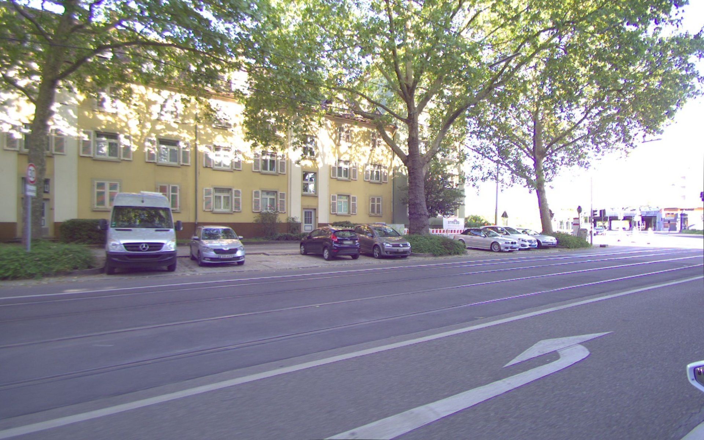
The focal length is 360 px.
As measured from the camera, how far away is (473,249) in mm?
22262

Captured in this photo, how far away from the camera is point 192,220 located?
24845 millimetres

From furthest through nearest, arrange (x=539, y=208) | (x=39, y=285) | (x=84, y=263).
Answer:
1. (x=539, y=208)
2. (x=84, y=263)
3. (x=39, y=285)

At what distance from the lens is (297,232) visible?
82.8 feet

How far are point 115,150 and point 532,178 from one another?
30.1m

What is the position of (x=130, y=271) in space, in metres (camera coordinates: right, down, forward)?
(-7.16, 1.50, 11.55)

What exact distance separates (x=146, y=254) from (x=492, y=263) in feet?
39.2

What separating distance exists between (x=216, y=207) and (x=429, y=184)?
17.4 metres

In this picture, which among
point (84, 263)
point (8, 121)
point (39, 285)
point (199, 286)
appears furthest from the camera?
point (8, 121)

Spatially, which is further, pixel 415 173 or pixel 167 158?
pixel 167 158

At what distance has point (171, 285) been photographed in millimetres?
8523

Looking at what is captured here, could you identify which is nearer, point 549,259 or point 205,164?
point 549,259

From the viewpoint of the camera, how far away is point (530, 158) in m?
29.8

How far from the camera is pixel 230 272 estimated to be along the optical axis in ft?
39.0

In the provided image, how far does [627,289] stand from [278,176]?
2390 cm

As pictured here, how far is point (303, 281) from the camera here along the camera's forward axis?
9.10 m

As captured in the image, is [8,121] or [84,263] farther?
[8,121]

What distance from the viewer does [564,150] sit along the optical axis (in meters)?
31.1

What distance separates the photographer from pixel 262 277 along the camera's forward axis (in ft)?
32.9

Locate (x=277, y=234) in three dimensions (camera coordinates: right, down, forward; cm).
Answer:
(-523, 75, 2430)

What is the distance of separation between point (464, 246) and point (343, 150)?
44.2 ft

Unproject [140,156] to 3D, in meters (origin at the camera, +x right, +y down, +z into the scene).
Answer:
(-13.70, -4.06, 23.11)

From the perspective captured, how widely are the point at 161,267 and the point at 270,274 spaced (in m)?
4.56
